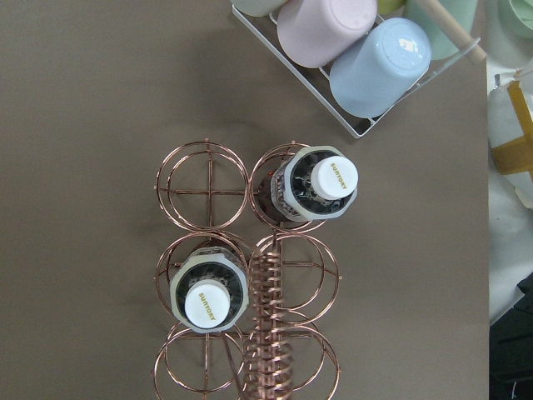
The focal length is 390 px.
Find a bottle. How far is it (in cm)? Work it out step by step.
Location: (313, 187)
Edge pixels: (308, 147), (308, 220)
Size in pixels = 220 - 147 = 73 px
Real size ≈ 6.0 cm
Distance = focal length · real size / size in pixels = 390 · 6.0 / 73 = 32.1 cm
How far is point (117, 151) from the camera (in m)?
0.452
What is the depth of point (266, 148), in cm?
46.8
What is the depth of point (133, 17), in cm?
45.9
